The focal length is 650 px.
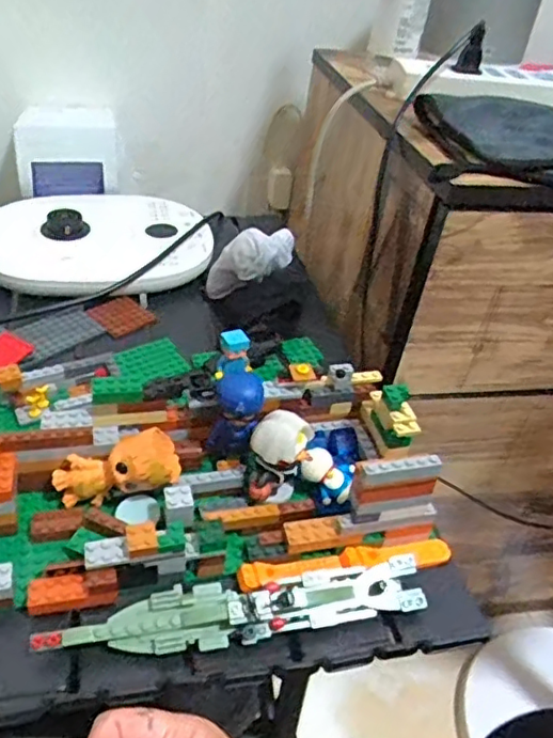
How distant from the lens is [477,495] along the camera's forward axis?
2.400ft

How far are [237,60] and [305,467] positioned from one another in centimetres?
61.7

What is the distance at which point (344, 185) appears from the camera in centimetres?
69.1

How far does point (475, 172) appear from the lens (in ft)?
1.611

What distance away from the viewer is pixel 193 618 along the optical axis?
363 mm

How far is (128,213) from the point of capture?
711 millimetres

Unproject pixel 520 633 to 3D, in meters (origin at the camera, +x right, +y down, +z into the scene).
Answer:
(0.333, 0.361, 0.924)

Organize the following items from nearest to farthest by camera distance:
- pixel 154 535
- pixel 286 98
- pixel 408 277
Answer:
pixel 154 535, pixel 408 277, pixel 286 98

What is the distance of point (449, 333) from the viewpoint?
57.1 centimetres

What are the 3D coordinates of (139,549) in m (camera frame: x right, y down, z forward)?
(-0.076, 0.100, 0.364)

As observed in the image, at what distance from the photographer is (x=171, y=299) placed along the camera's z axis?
2.087 feet

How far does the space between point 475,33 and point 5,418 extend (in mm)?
558

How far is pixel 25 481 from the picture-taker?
1.404 ft

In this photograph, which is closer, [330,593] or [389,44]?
[330,593]

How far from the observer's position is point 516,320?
0.580m

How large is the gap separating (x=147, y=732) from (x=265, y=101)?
76.8cm

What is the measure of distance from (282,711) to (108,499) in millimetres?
231

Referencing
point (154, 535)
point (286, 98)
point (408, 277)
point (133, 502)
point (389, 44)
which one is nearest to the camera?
point (154, 535)

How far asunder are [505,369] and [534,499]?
21.8cm

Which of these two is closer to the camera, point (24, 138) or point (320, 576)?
point (320, 576)

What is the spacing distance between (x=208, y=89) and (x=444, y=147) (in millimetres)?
451

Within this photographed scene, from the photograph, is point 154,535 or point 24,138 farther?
point 24,138

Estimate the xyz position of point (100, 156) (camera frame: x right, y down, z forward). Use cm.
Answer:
(-20.3, -24.5, 73.3)
